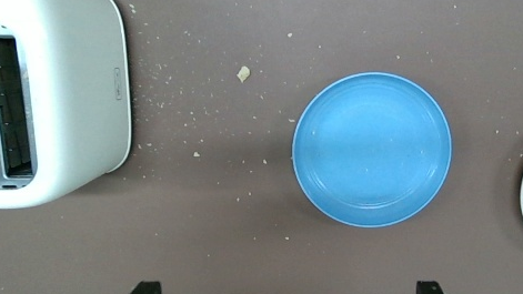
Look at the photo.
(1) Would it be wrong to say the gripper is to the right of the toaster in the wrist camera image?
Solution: No.
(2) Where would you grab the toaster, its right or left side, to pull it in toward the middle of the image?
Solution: Right.
